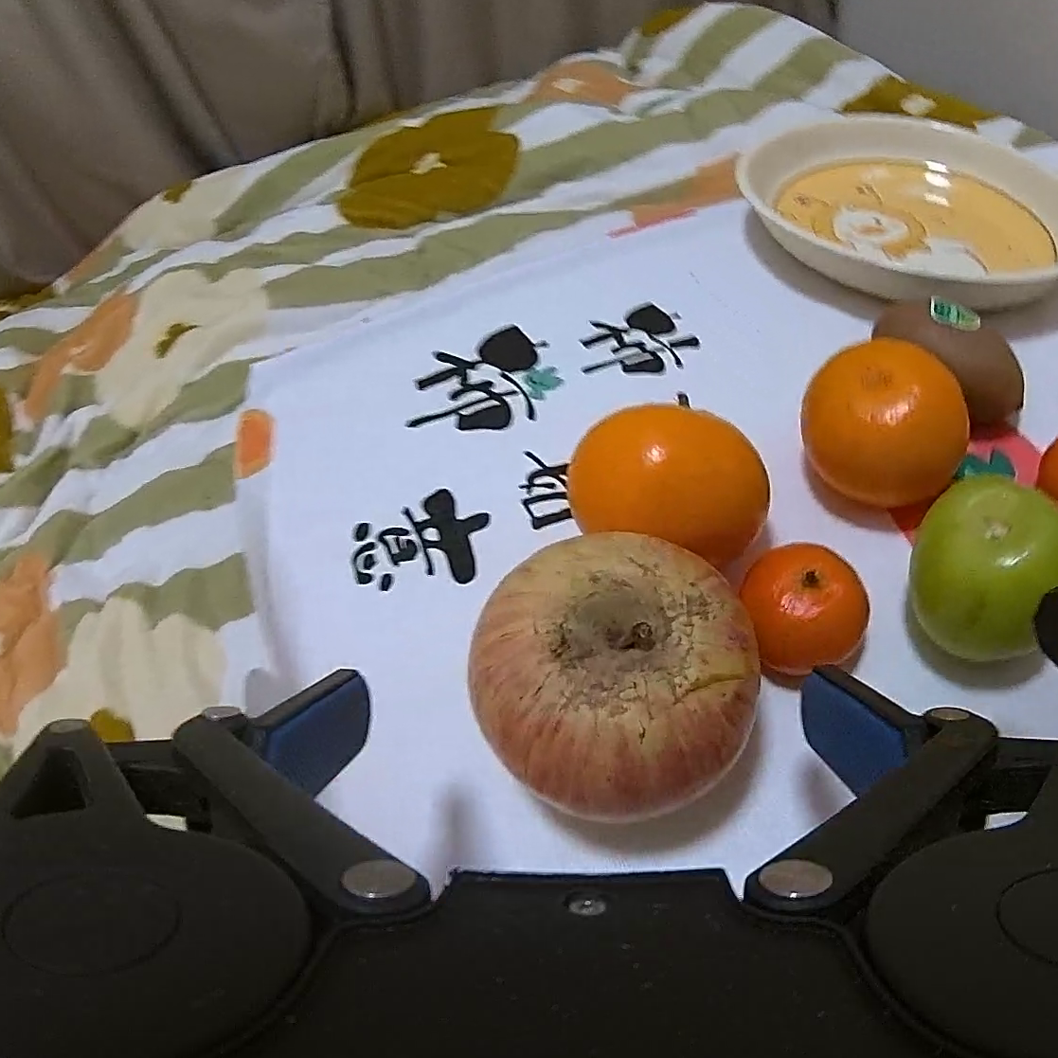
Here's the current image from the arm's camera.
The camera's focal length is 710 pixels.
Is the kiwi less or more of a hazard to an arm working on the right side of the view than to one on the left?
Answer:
More.
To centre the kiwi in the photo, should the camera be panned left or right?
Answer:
Right.
